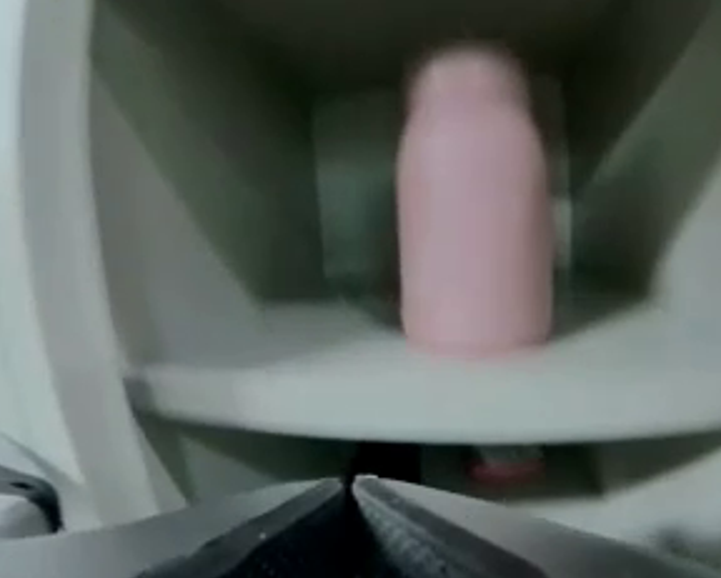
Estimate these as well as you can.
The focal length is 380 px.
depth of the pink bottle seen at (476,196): 16 cm
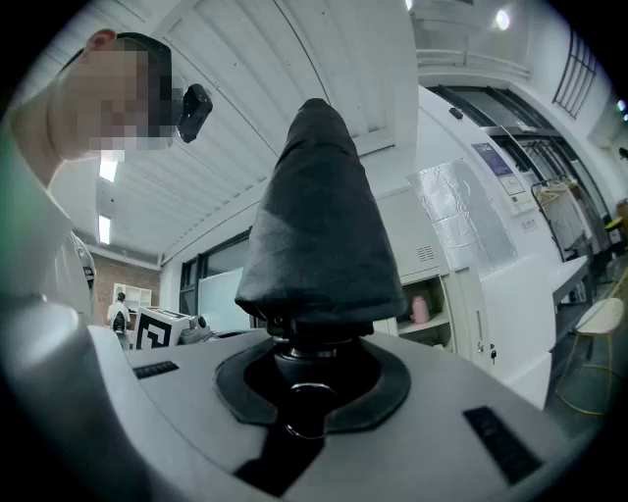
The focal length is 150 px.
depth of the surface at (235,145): 128 cm
